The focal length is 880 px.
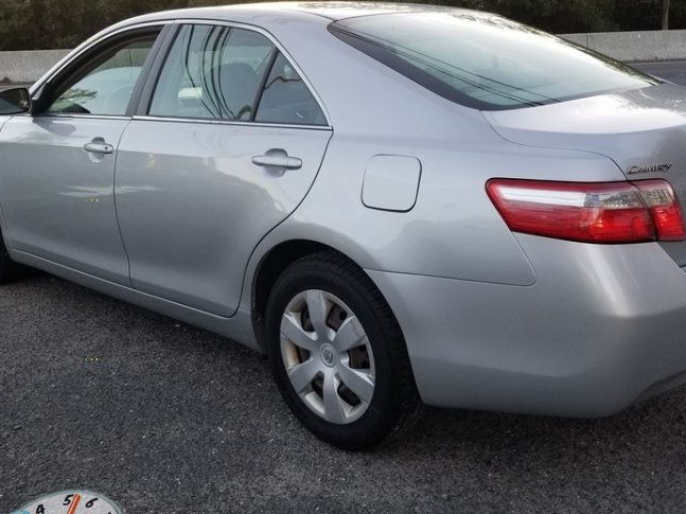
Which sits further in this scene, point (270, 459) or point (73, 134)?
point (73, 134)

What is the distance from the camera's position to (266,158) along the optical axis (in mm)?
3140

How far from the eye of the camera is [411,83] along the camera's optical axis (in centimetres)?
290

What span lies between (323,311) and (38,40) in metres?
35.1

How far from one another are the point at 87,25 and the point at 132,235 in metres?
35.1

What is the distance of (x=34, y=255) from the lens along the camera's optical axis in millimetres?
4539

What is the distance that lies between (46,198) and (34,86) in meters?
0.76

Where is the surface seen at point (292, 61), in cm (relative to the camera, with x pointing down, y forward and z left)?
(-73, 324, 19)

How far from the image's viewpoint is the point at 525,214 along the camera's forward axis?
2.46m

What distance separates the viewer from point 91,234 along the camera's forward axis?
13.3 ft

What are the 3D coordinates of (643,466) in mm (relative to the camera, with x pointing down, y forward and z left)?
(697, 2916, -997)

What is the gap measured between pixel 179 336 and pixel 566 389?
7.30 ft

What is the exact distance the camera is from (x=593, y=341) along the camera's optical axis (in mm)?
2436

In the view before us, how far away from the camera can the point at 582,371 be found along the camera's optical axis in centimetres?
249

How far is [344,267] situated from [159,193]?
1.06 metres

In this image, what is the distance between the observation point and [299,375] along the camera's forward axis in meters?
3.15

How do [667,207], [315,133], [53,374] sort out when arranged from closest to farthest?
[667,207]
[315,133]
[53,374]

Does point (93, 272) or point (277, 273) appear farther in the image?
point (93, 272)

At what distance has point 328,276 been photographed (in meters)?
2.89

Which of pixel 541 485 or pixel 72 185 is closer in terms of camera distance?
pixel 541 485

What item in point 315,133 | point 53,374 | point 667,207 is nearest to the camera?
point 667,207

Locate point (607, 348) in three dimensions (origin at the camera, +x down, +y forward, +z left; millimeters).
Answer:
(254, 2430, -735)

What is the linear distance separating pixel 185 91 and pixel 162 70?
0.68 feet
